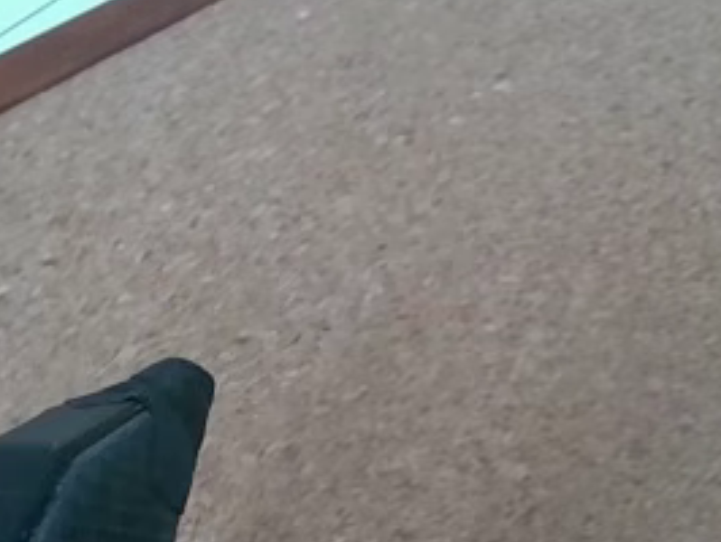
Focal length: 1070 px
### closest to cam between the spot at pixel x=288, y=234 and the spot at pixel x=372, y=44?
The spot at pixel x=288, y=234 is closer.

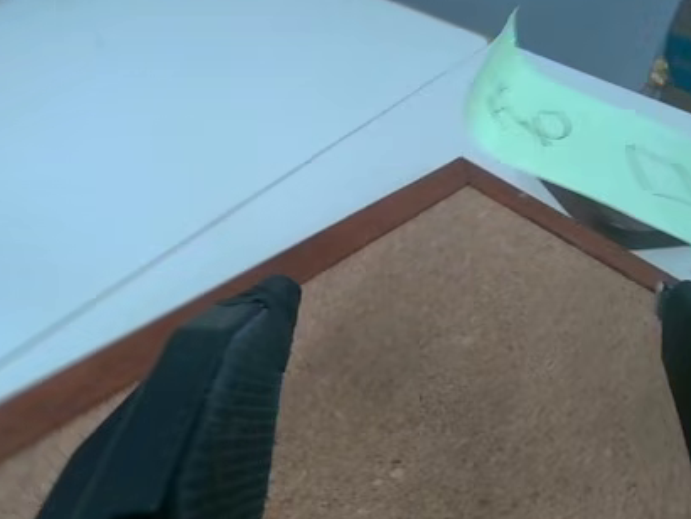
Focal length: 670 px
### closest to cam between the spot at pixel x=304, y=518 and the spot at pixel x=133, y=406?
The spot at pixel x=133, y=406 is closer.

